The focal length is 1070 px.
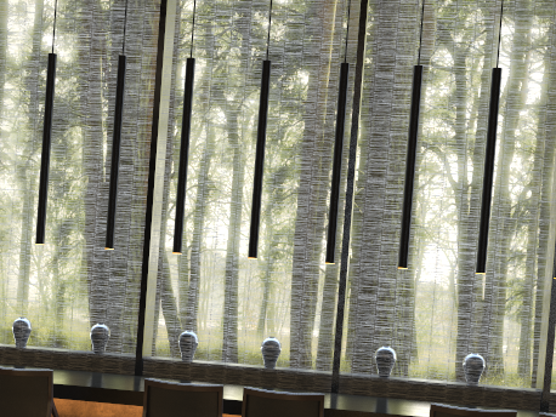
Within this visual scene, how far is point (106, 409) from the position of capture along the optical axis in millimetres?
6877

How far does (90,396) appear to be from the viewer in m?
6.55

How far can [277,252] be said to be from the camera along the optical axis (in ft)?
69.3

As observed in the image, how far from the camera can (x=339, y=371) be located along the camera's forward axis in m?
7.95

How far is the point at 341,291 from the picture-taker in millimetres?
7994

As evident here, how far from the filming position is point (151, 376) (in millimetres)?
8146

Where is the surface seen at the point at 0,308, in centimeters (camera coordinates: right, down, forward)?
(-567, 203, 2155)

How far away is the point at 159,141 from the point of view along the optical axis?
8.28 metres

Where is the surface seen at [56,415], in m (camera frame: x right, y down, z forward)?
(-1.32, 1.23, 6.24)

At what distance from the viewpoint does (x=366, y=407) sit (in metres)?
6.61

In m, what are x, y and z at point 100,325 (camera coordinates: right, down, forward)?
(-1.38, 0.90, 8.20)

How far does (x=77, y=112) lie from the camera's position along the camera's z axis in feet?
27.4
